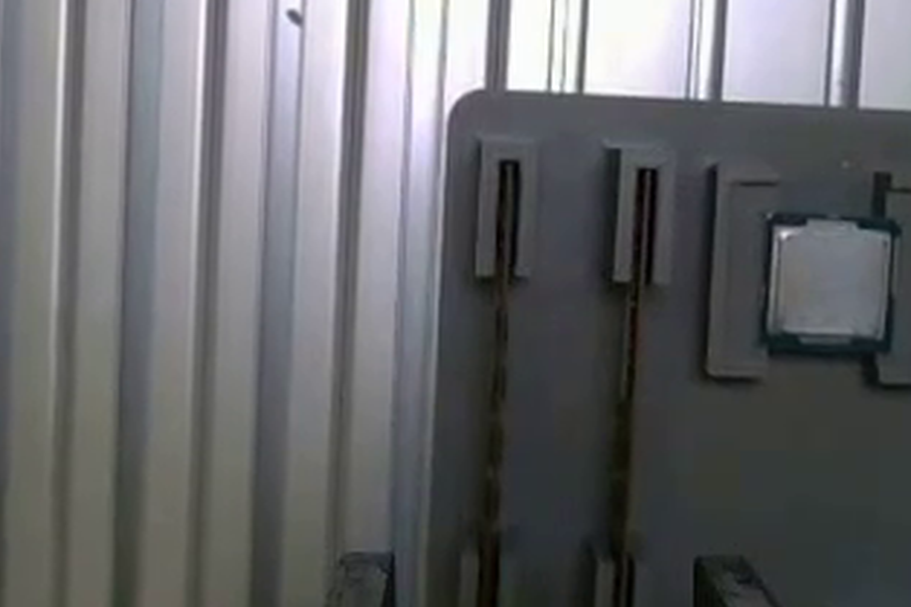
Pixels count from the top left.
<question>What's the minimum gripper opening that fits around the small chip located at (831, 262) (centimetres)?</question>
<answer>3.2</answer>
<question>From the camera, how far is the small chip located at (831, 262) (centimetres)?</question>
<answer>30.7</answer>
